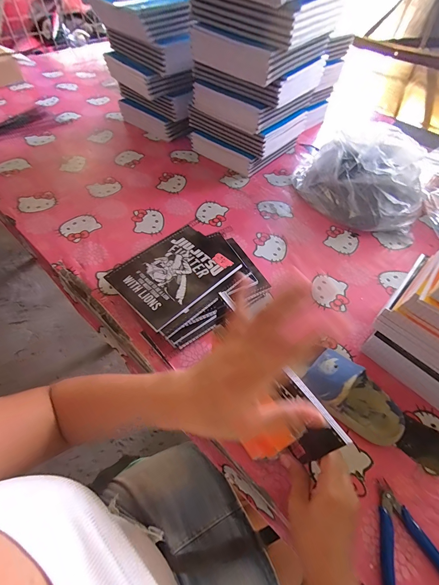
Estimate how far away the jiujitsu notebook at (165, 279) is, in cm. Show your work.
Edges: (129, 305), (221, 234)
Actual size ≈ 20.9 cm
Apparent size = √((221 − 129)² + (305 − 234)²) = 116 px
Focal length ≈ 290 px
Depth = focal length × actual size ÷ apparent size = 290 × 20.9 ÷ 116 = 52.2 cm
